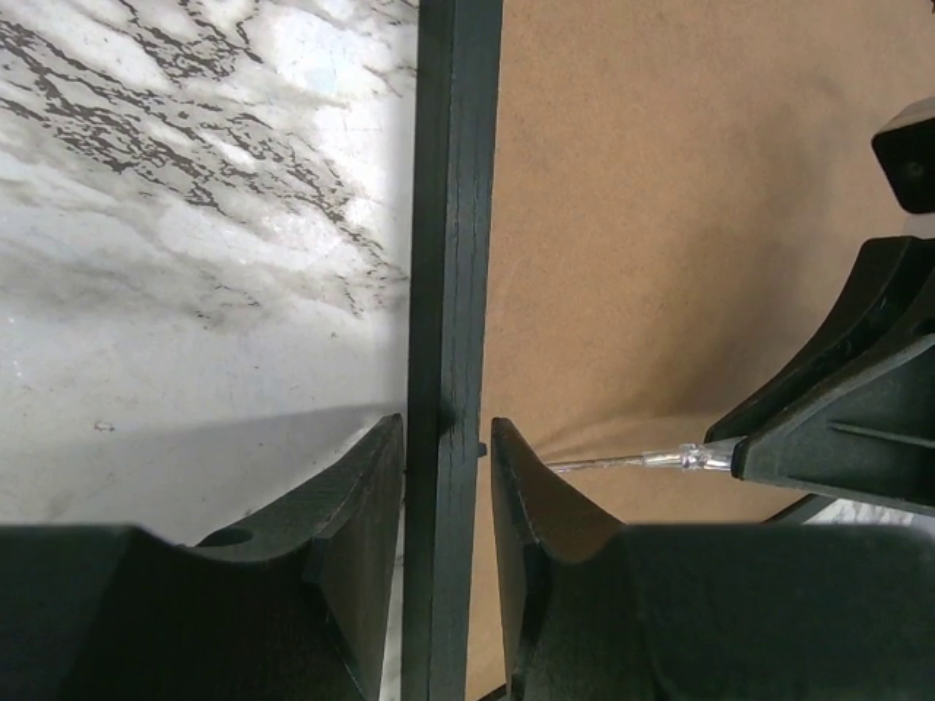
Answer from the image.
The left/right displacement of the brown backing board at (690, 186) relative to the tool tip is 9.0 cm to the right.
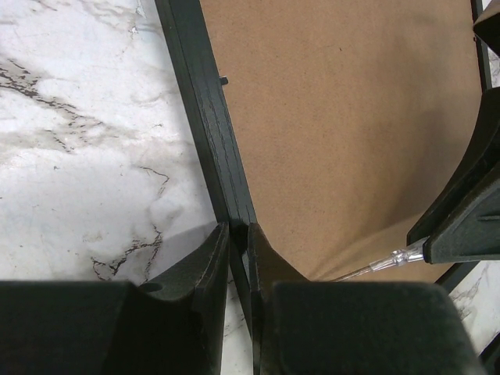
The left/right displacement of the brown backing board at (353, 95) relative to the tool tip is 7.4 cm to the right.
